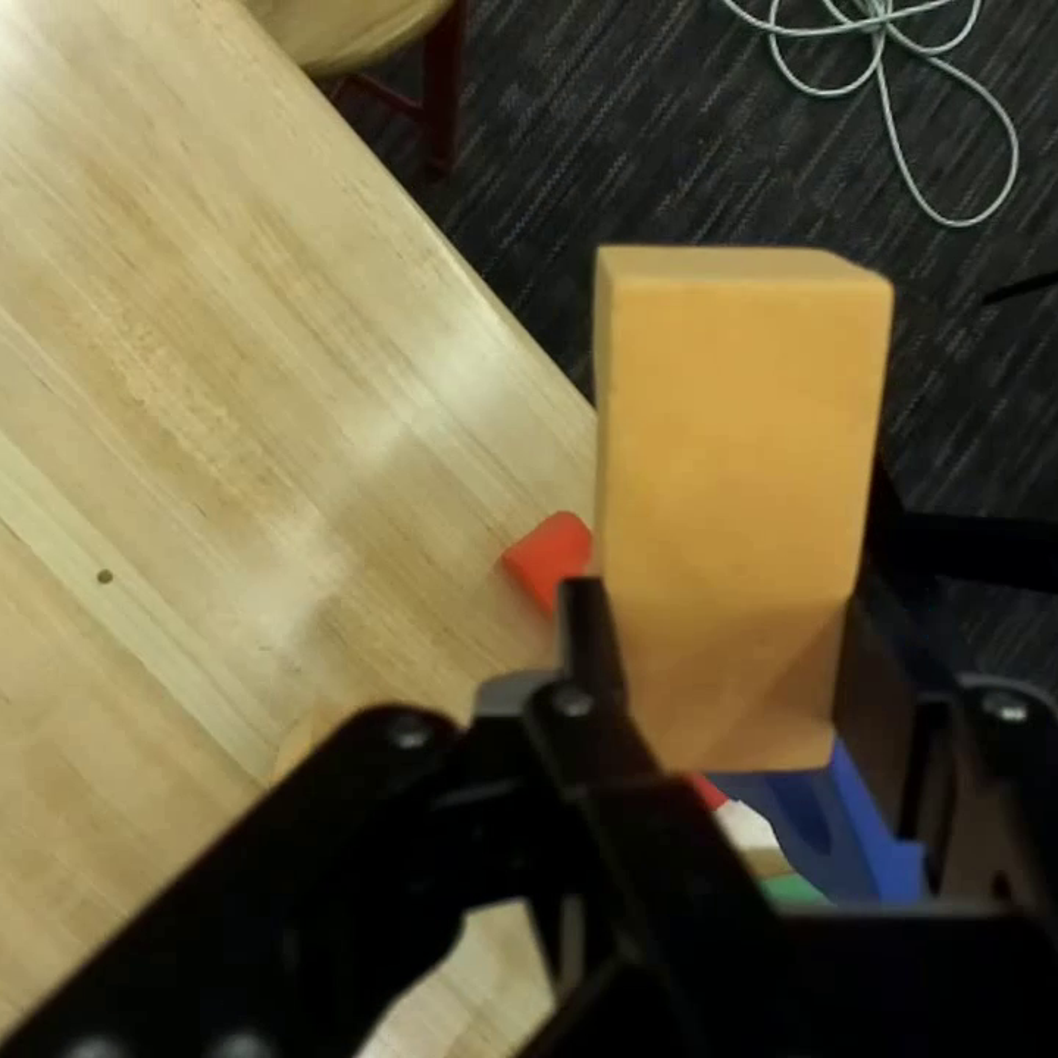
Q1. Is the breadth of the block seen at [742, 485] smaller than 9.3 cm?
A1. yes

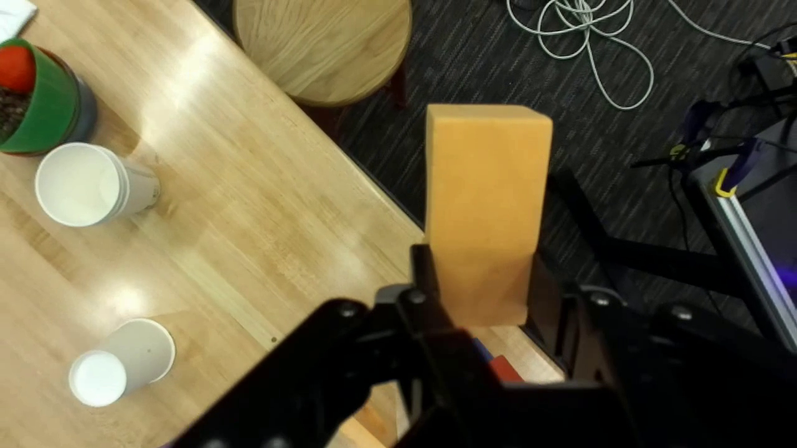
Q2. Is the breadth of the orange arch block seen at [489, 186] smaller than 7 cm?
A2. yes

